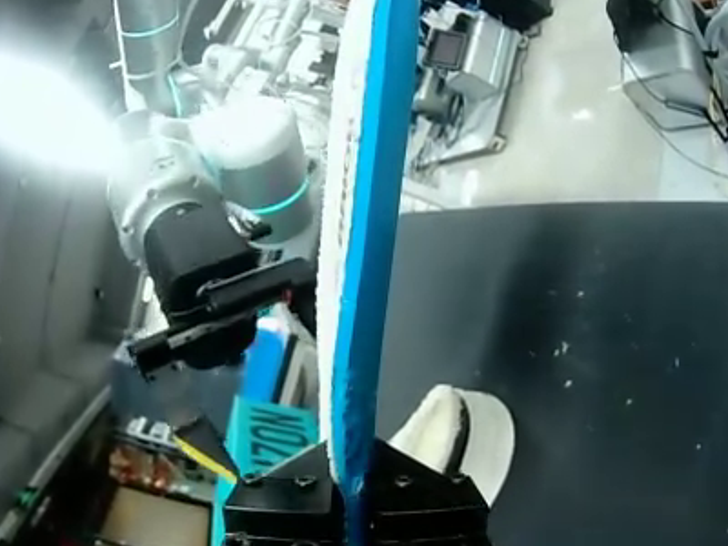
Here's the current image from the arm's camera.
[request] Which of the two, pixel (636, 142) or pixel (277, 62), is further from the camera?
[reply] pixel (277, 62)
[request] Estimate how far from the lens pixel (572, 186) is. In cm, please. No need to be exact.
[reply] 121
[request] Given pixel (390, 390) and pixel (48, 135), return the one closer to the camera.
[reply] pixel (390, 390)
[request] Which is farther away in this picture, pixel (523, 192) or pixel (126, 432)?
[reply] pixel (126, 432)
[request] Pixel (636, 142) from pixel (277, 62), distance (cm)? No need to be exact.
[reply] 151
